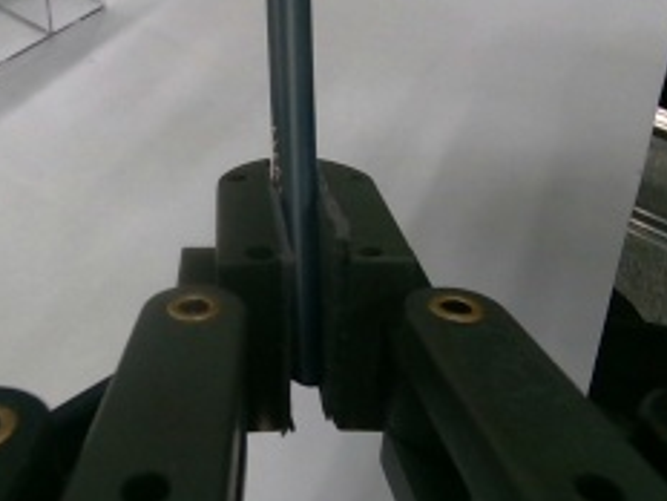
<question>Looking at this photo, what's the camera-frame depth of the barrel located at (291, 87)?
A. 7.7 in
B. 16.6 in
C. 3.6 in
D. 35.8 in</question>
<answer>C</answer>
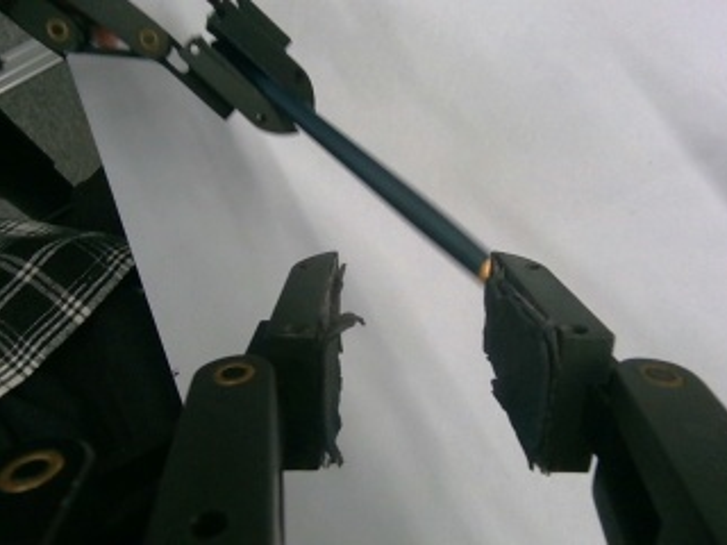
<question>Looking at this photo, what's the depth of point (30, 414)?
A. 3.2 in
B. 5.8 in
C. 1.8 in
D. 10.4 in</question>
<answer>D</answer>
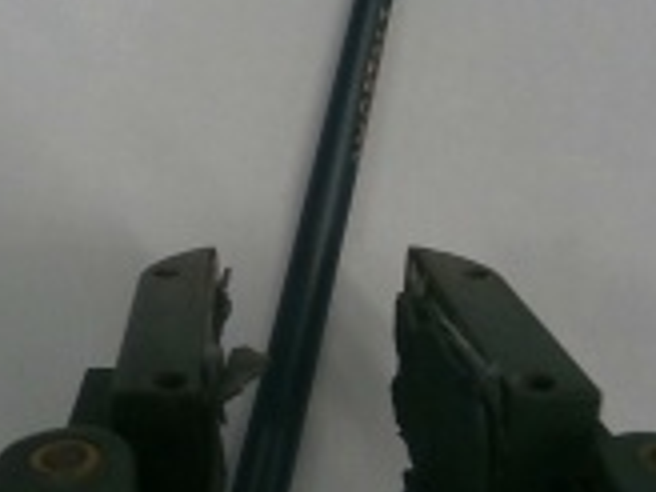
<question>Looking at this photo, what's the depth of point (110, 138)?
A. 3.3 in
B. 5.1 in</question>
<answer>B</answer>
